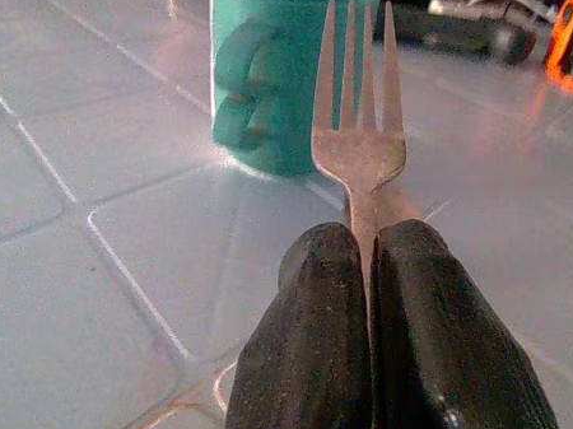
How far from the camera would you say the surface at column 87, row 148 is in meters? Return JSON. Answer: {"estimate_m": 0.284}
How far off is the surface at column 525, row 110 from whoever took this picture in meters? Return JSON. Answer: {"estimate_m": 0.402}
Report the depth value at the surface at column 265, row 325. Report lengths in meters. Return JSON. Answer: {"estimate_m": 0.072}
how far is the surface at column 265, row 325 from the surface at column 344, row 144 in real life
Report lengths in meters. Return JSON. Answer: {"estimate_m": 0.070}
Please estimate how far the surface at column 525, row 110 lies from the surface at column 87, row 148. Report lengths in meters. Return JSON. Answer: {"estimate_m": 0.327}
